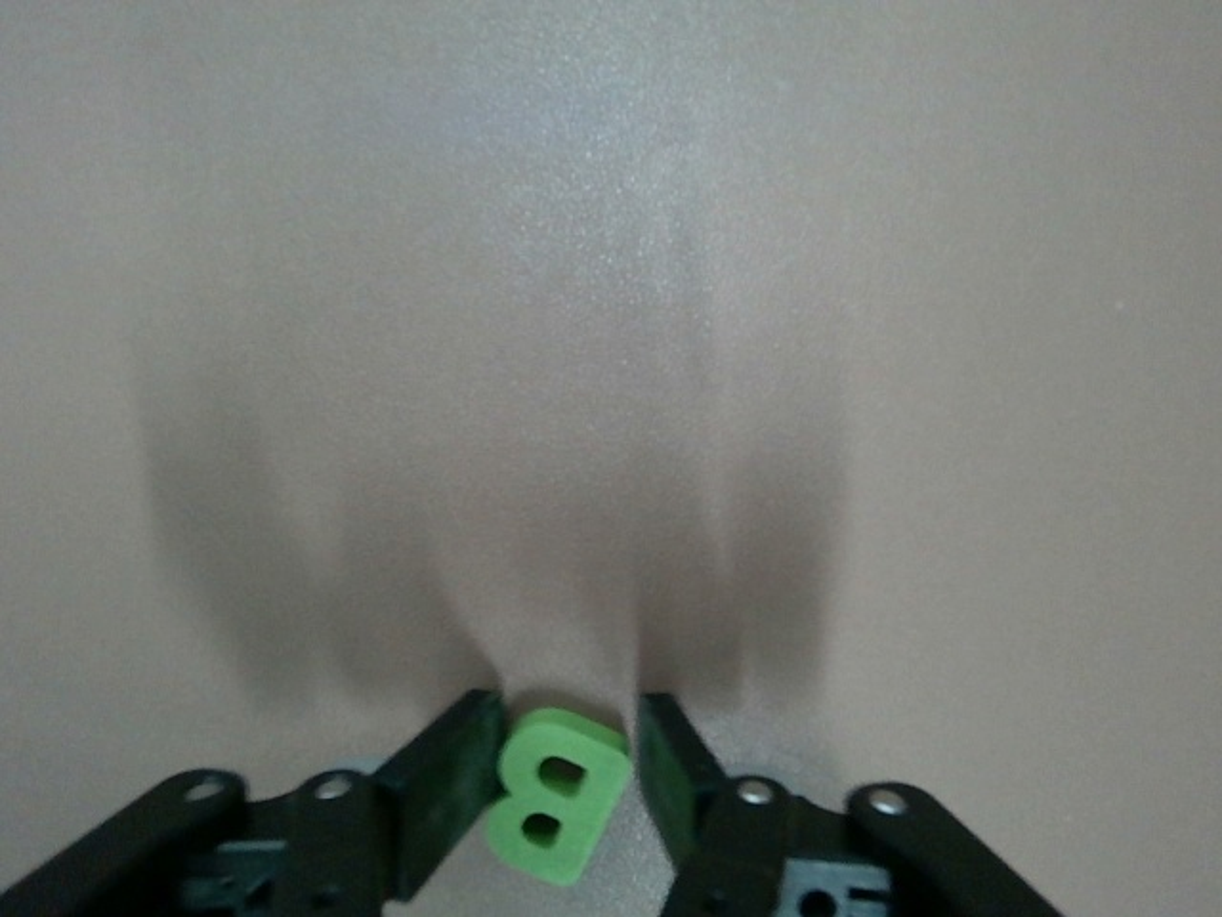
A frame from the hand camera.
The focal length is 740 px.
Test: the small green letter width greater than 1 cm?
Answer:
Yes.
